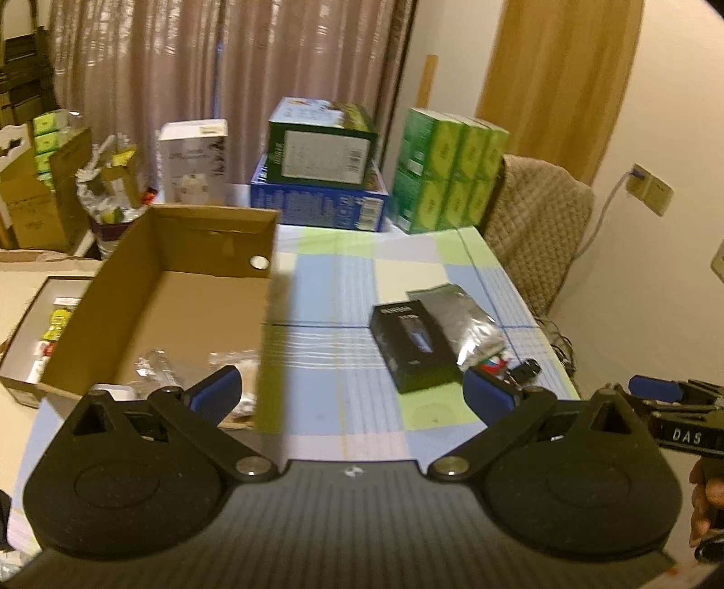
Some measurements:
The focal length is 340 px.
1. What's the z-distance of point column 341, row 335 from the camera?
19.2 inches
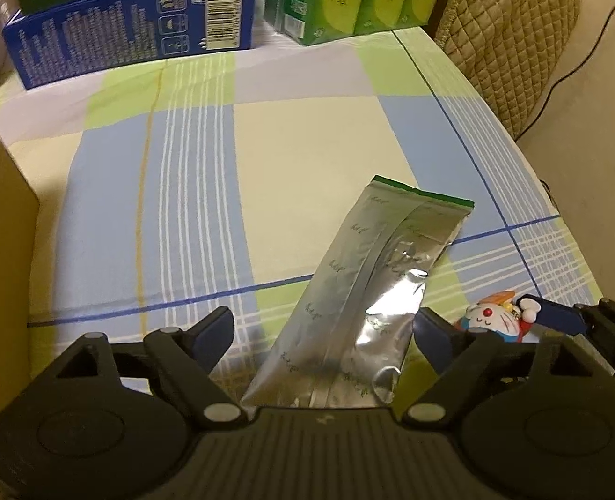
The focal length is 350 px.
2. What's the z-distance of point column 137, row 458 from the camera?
1.8 inches
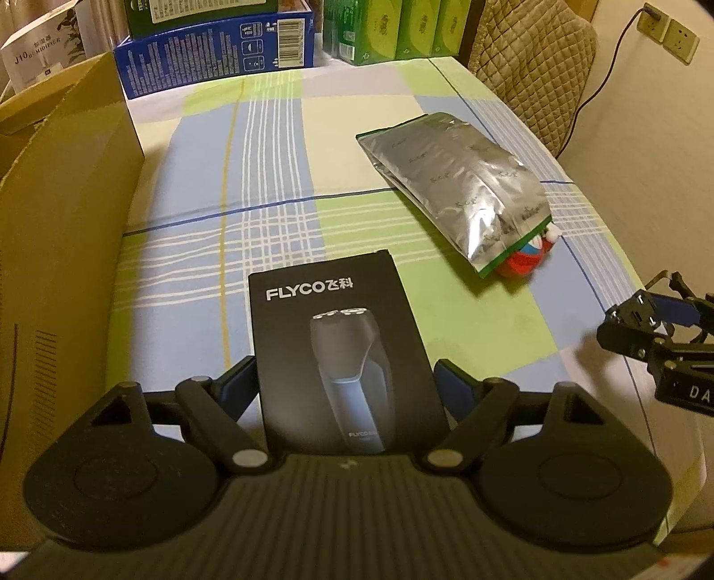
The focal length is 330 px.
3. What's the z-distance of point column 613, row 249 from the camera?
10.7 inches
